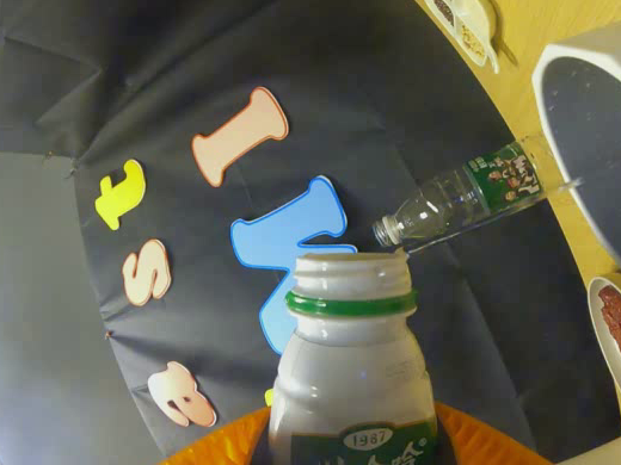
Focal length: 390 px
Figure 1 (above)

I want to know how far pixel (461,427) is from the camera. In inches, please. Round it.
Around 4 inches.
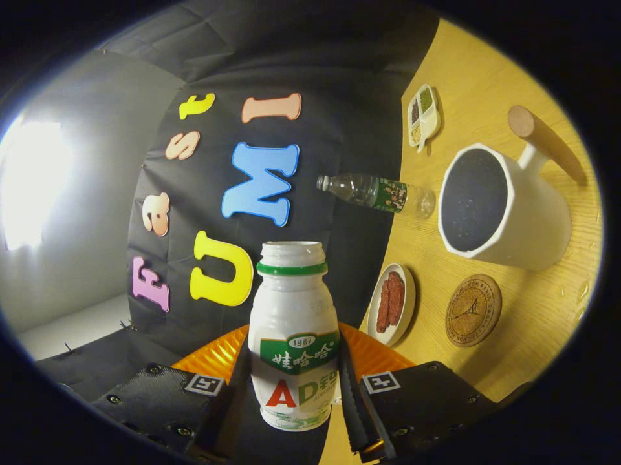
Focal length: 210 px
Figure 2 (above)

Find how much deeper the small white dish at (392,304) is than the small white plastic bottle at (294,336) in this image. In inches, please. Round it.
Around 9 inches.
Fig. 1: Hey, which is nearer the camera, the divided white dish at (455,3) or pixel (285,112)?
The divided white dish at (455,3).
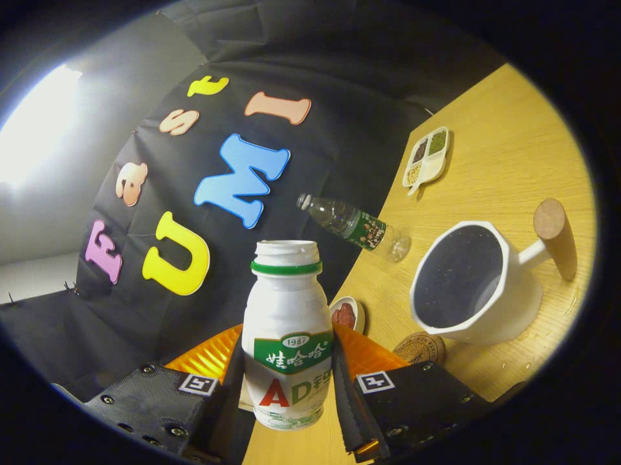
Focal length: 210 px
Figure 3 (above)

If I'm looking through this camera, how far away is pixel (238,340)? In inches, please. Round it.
Around 4 inches.
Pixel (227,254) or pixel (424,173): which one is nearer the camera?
Pixel (424,173).
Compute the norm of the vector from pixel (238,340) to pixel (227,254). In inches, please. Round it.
Around 25 inches.
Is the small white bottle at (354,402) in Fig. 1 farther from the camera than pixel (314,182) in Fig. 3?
No.
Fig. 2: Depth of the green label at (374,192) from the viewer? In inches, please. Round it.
Around 12 inches.
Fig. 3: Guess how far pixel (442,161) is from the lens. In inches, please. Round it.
Around 12 inches.
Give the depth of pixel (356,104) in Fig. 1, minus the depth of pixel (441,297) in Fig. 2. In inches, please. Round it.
23 inches.
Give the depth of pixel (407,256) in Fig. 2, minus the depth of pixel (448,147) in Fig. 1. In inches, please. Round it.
-12 inches.
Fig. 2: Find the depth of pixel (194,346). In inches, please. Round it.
Around 30 inches.
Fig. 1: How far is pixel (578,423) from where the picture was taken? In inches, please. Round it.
Around 19 inches.
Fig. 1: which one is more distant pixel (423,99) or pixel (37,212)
Pixel (37,212).
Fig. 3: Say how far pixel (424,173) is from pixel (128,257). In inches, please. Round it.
Around 43 inches.
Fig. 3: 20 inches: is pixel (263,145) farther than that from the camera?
Yes.
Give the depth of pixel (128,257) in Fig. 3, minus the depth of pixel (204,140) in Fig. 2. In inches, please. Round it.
-6 inches.
